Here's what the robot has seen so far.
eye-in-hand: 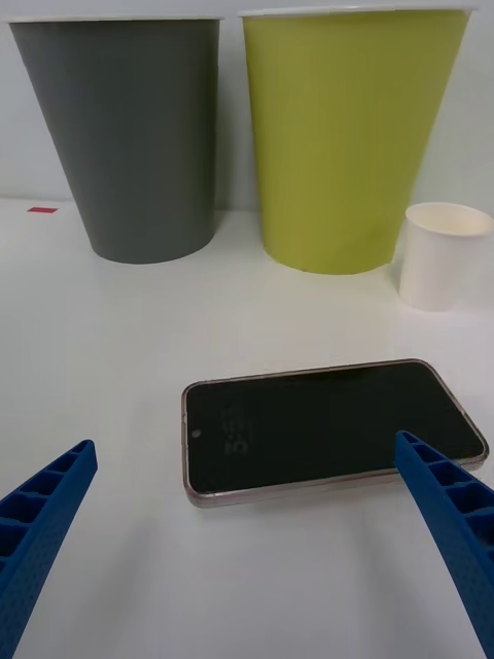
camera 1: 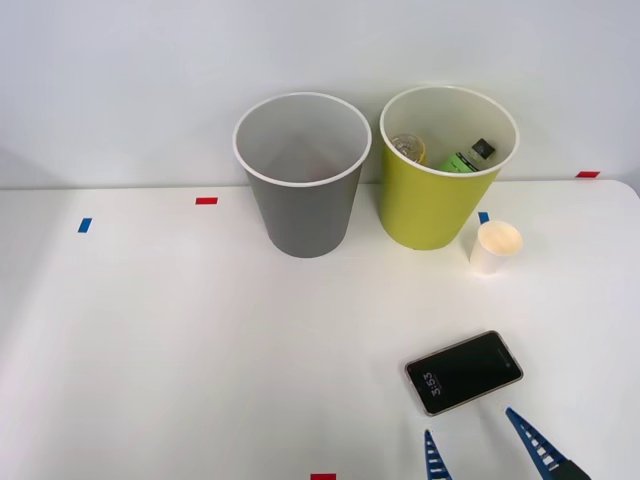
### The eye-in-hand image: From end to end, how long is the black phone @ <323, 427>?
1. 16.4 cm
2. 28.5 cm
1

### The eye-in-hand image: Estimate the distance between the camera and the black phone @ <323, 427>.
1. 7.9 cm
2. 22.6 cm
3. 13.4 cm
2

